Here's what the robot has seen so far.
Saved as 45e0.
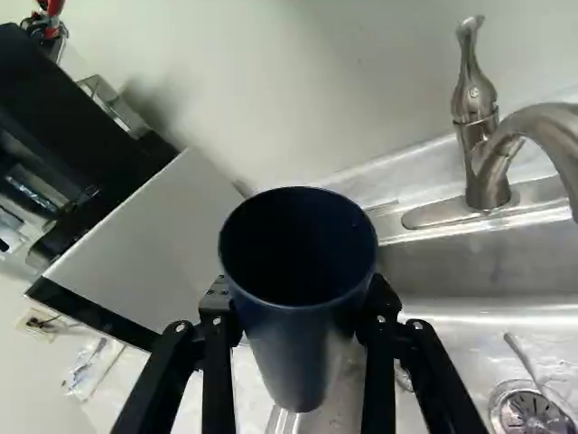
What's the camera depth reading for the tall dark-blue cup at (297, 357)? 4.3 inches, roughly.
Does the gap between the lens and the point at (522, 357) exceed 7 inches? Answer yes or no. Yes.
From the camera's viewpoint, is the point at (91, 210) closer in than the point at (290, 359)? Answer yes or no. No.
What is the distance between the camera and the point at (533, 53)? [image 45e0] Estimated at 11.1 inches.
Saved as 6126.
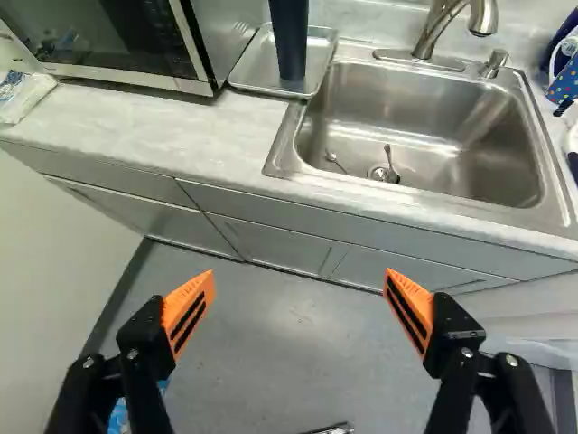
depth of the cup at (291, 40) Its depth is about 19.6 inches.
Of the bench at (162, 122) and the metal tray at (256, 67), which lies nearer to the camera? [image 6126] The nearer one is the bench.
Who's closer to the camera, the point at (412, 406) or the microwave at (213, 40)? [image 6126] The microwave at (213, 40), it seems.
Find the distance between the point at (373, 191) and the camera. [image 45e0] It's roughly 19.1 inches from the lens.
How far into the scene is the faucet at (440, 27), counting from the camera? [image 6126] It's 19.9 inches away.
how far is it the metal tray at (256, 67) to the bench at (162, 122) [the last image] Estimated: 12.0 inches.
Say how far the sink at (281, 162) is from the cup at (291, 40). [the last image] Somewhere around 11.7 inches.
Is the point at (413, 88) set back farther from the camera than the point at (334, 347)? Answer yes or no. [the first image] Yes.
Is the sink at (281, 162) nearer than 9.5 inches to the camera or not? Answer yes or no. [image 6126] No.
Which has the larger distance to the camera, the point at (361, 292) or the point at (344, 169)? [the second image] Probably the point at (361, 292).
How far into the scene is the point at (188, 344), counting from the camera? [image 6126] The depth is 43.2 inches.
